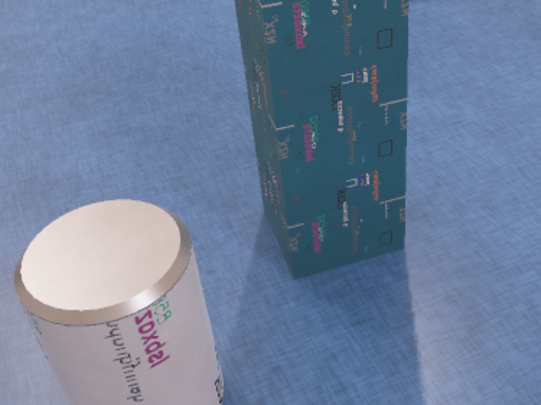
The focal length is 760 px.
Query: The box located at <325, 69>: more than 290 mm from the lens or not? Write 1 for yes and 0 for no.
Result: 1
Query: Tell me the distance from the viewpoint to the spot at pixel <333, 48>. Answer in a sentence.
Result: The camera sees the spot at pixel <333, 48> at a depth of 364 mm.
Query: distance from the box located at <325, 69> to the can located at <124, 329>? Answer in a sentence.
Result: A straight line from the box located at <325, 69> to the can located at <124, 329> would be 154 mm long.
Query: How far is the can located at <124, 329> from where the picture was taken? Answer in a sentence.
Result: The range from the camera to the can located at <124, 329> is 311 mm.
Query: Can you tell how far the spot at pixel <228, 365> is from the camera? Answer in a sentence.
Result: The spot at pixel <228, 365> is at a depth of 415 mm.
Query: I need to know: is the spot at pixel <165, 67> over 900 mm from the camera? Write 1 for yes and 0 for no.
Result: 0
